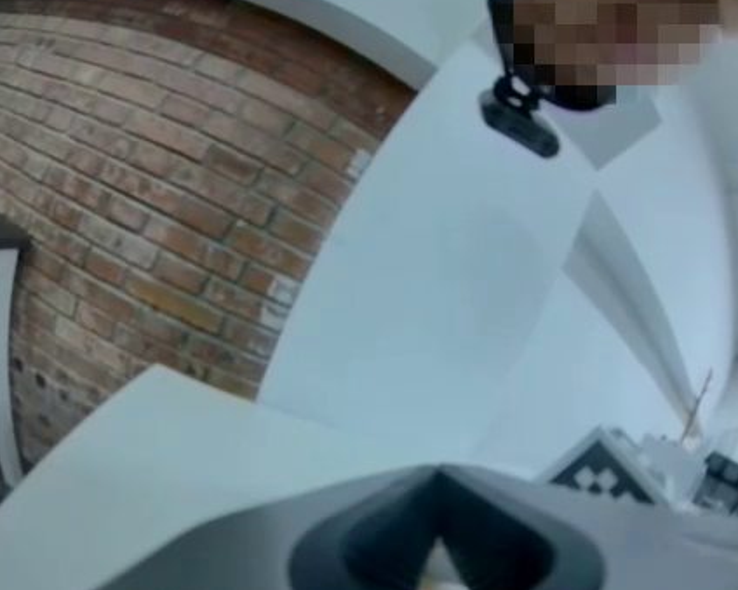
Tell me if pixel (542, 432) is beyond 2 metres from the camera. no
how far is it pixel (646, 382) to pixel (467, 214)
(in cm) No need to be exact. 157
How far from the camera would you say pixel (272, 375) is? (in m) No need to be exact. 0.37
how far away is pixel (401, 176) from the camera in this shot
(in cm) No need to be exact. 38
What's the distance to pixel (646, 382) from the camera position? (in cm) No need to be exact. 89
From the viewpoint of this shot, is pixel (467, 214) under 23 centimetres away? no
